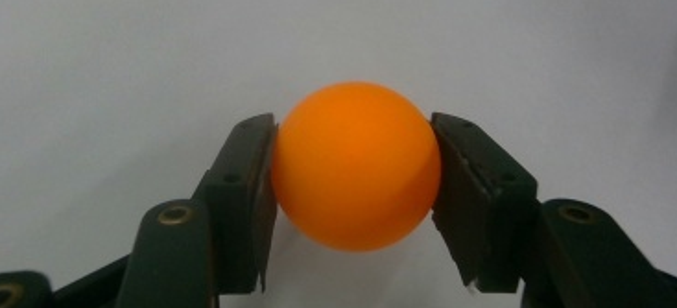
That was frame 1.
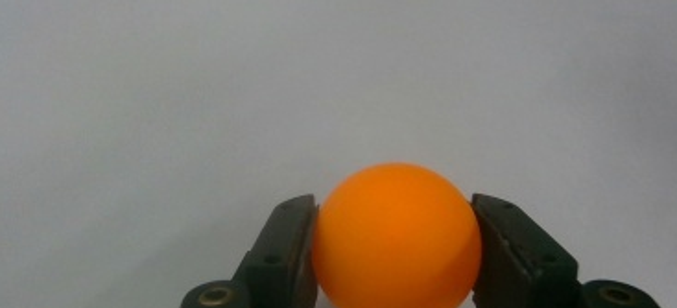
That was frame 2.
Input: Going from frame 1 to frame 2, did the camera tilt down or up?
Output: up
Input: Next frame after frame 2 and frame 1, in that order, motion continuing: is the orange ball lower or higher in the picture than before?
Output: higher
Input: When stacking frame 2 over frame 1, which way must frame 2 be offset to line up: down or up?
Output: up
